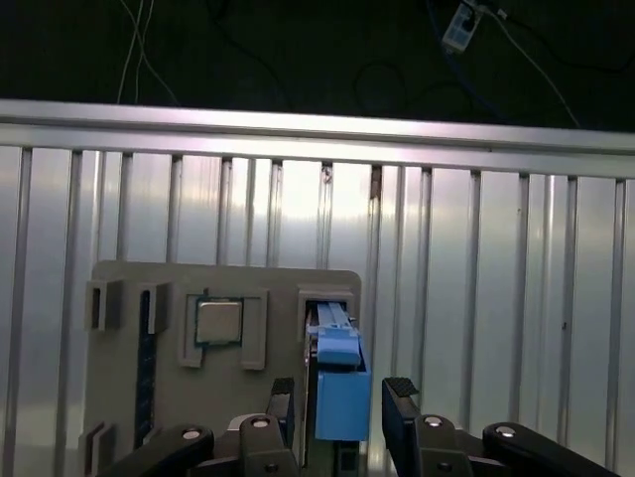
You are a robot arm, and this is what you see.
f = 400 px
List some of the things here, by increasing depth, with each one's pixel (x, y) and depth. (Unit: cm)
- blue plastic block: [343, 398]; 15.3 cm
- blue plastic block: [338, 343]; 15.8 cm
- gray plastic board: [212, 386]; 30.1 cm
- white power strip: [465, 20]; 115.3 cm

